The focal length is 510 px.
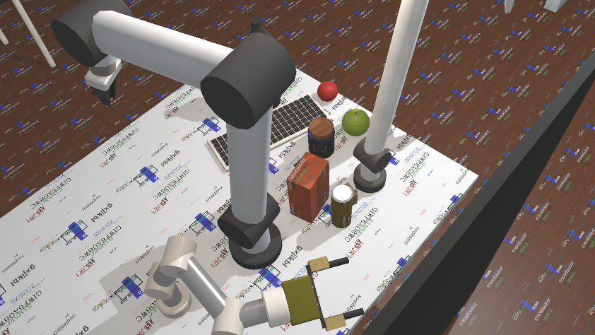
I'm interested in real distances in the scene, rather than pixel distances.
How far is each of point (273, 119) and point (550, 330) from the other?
1186 mm

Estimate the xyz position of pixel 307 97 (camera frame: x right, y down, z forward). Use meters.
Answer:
(0.032, -0.220, 1.602)

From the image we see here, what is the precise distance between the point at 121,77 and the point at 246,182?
73.76 inches

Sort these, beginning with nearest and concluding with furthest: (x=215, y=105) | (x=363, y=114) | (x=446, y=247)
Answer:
1. (x=446, y=247)
2. (x=215, y=105)
3. (x=363, y=114)

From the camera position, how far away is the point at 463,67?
8.281 ft

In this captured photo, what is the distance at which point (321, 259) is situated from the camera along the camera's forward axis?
1023 millimetres

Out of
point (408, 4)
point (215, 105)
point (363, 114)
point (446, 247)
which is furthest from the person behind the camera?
point (363, 114)

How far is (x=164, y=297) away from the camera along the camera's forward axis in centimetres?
112.4

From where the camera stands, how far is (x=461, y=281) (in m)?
1.164

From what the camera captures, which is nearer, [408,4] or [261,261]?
[408,4]

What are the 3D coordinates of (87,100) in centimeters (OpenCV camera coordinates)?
(-103.4, -33.3, 252.3)

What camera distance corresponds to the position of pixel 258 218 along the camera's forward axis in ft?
3.741

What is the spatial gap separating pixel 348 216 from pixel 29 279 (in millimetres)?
826

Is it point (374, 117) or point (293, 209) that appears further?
point (293, 209)

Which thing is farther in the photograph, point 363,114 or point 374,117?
point 363,114

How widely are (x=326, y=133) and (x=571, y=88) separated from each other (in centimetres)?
65.8

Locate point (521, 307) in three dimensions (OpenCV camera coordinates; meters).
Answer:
(0.789, 0.493, 1.804)

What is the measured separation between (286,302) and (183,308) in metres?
0.343

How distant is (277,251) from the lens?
1275 millimetres

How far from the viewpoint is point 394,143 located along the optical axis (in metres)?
1.497

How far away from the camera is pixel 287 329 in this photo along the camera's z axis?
119.0 cm

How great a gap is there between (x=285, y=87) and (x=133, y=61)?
28.5cm

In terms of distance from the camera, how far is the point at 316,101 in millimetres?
1593
